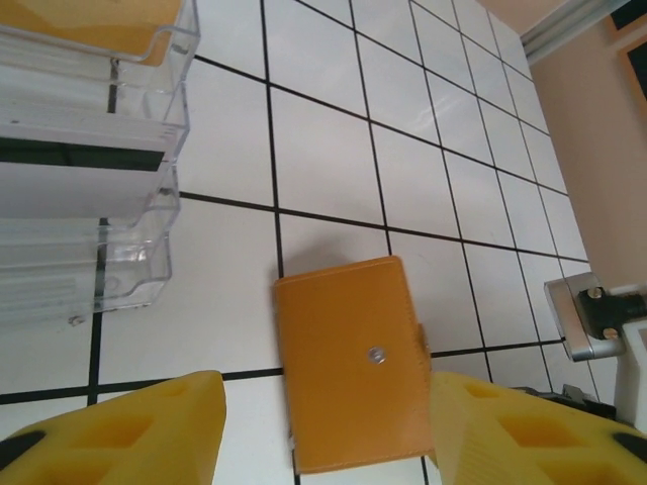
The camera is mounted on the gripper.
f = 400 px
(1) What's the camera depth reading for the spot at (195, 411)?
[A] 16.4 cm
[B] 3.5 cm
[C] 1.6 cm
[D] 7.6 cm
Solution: D
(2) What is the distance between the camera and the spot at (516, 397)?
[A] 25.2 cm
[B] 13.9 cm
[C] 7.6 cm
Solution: C
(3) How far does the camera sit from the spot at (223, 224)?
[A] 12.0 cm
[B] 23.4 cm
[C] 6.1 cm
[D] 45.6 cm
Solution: B
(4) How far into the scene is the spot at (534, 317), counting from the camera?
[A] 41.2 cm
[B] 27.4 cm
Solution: A
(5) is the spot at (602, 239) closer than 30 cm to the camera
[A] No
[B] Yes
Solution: A
